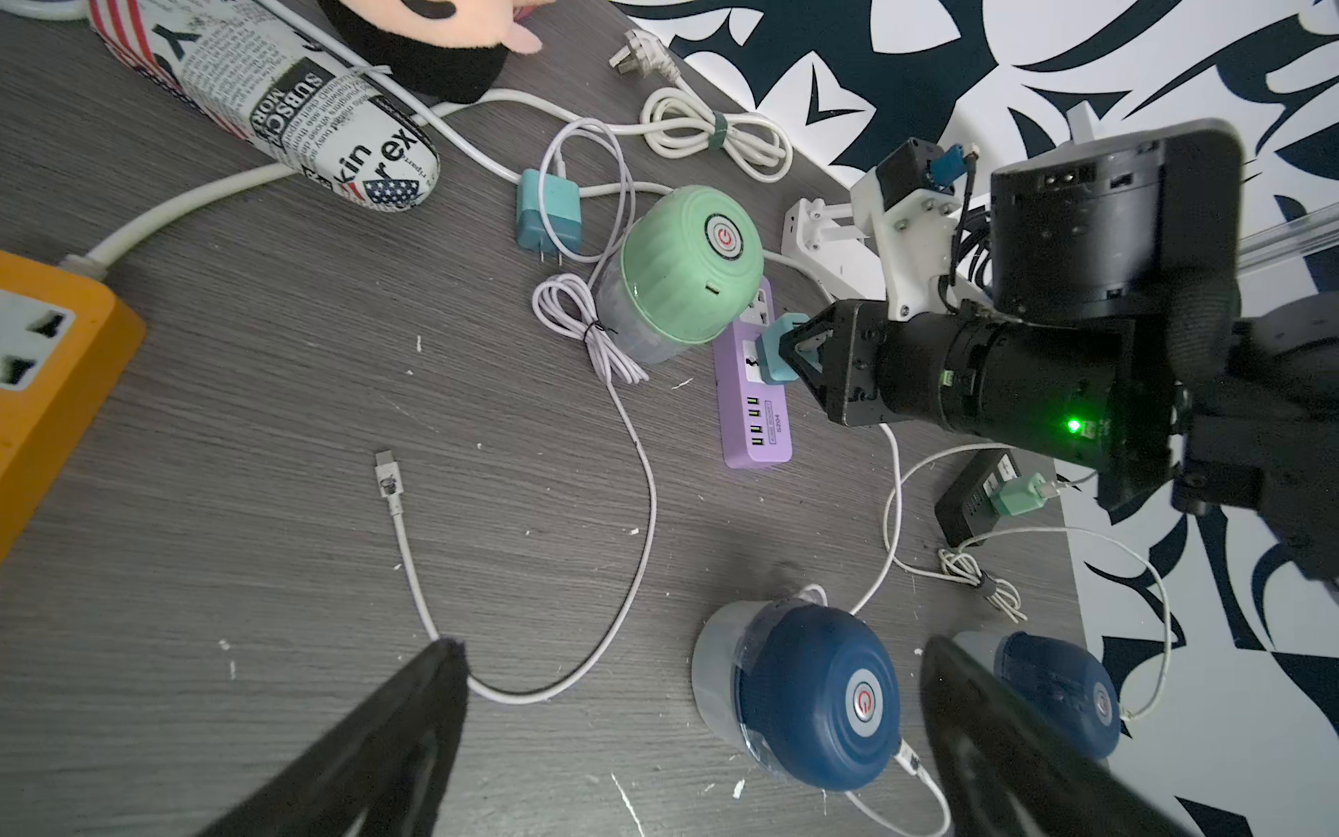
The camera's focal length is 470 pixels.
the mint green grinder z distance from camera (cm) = 27
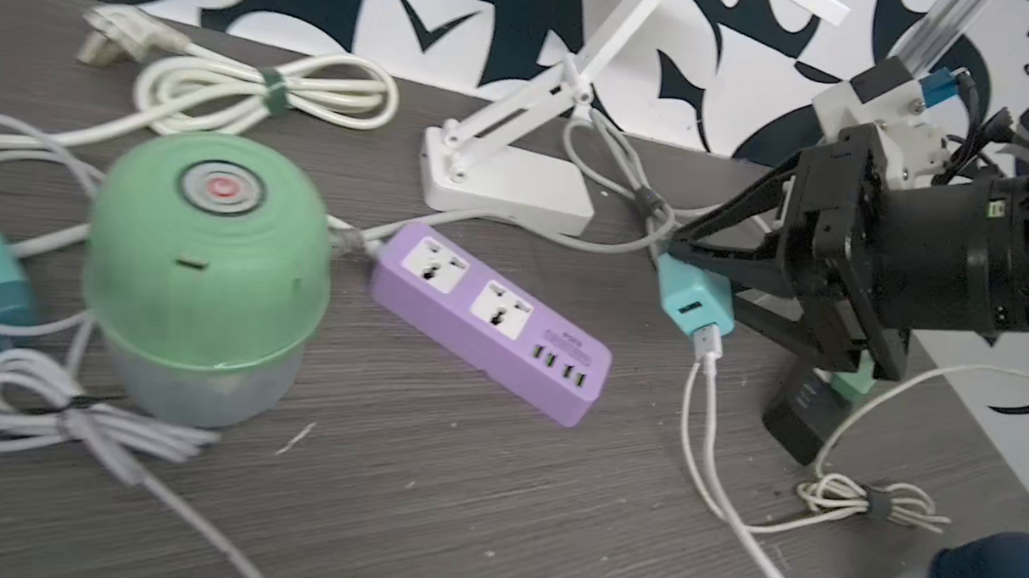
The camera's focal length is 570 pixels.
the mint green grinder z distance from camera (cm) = 20
